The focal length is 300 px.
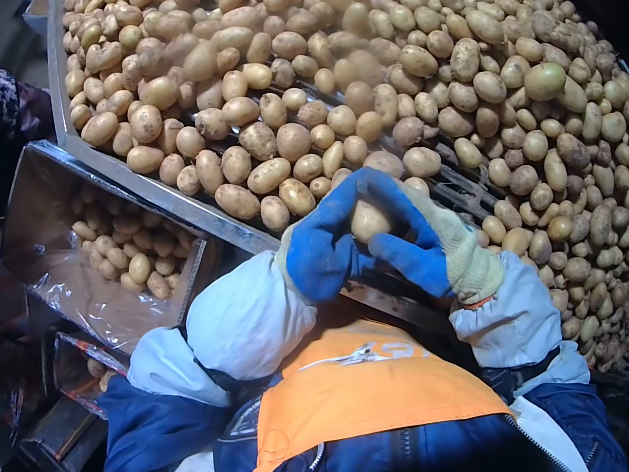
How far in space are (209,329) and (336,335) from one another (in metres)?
0.16

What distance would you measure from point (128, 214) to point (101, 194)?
88 mm

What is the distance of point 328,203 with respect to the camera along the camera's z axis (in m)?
0.30

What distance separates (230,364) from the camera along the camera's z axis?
0.27 metres

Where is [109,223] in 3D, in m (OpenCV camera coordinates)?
(-0.463, -0.019, 0.565)

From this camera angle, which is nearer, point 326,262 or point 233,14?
point 326,262

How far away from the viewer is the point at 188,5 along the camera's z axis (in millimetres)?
361

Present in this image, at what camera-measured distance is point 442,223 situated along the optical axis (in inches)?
10.27

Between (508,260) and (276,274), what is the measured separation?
245 millimetres

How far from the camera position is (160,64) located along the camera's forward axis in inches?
13.19

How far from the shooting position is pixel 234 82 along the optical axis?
0.36 m

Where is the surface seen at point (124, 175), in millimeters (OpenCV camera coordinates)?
(-263, -80, 348)

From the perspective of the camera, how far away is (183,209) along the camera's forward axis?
1.174 ft

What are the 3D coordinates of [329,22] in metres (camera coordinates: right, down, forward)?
(0.030, -0.336, 0.386)

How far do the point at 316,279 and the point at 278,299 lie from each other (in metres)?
0.04

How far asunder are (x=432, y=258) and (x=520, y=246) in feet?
0.79

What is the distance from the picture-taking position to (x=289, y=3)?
360 millimetres

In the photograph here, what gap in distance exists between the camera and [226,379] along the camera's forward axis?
0.28 metres

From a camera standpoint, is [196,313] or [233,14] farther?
[233,14]

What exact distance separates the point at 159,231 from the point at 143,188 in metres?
0.26

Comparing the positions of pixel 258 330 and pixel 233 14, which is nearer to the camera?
pixel 258 330
